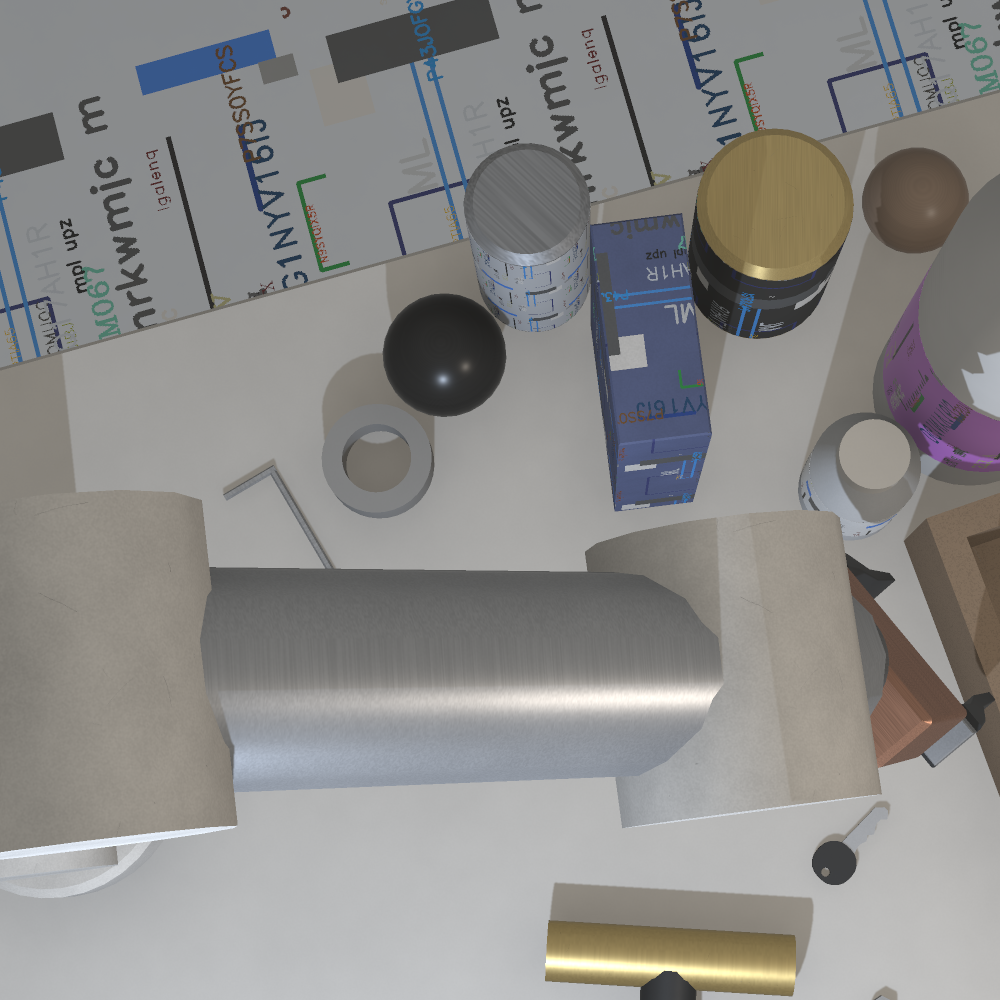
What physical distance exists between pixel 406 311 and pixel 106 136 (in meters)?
0.798

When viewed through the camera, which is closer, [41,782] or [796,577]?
[41,782]

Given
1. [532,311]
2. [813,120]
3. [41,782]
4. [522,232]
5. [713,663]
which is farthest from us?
[813,120]

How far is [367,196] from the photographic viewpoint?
177.3 cm

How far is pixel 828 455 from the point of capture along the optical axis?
1.005 metres

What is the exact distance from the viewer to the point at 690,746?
722 mm

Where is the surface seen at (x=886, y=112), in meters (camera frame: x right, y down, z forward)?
(0.293, -0.294, 1.766)

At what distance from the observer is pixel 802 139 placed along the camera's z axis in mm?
983

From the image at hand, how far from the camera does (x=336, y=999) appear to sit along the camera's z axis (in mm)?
1058

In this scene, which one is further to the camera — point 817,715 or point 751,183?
point 751,183

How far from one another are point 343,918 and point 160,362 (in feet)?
0.900

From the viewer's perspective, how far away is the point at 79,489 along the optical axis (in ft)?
3.601

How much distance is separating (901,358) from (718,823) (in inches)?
9.10

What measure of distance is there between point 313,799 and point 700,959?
191mm

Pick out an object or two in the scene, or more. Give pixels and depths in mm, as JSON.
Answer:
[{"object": "box", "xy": [648, 361], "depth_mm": 911}, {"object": "can", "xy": [530, 235], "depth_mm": 969}]

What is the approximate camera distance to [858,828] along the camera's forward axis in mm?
1057

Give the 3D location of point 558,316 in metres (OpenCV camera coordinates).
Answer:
(0.027, -0.085, 1.075)

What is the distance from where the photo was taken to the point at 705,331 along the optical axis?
1.097m
